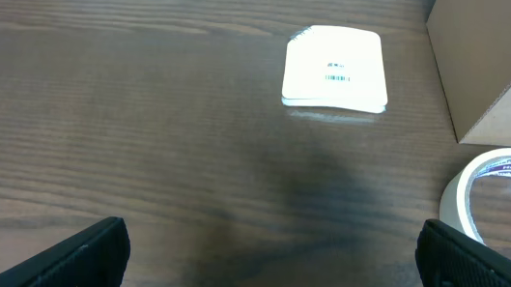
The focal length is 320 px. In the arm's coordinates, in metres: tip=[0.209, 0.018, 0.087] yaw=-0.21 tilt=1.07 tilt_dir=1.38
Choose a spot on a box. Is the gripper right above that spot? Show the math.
Box: at (504, 50)
Spot straight below the gripper: (272, 286)
Offset right in the image ≈ 0.133 m
Offset up in the image ≈ 0.109 m
Image right, in the arm's axes = (cos(yaw), sin(yaw)) = (cos(-0.21), sin(-0.21)) = (0.978, -0.208)
Image up, in the arm's axes = (-sin(yaw), cos(yaw)) = (0.208, 0.978)
Move = offset right × image right + offset up × image up = 0.133 × (0.978, -0.208) + 0.109 × (0.208, 0.978) = (0.153, 0.079) m
New position = tip + move = (0.209, 0.018) + (0.153, 0.079) = (0.362, 0.097) m
Length of the move = √(0.153² + 0.079²) = 0.172 m
Lined up (within 0.02 m)? 0.172 ≥ 0.02, so no
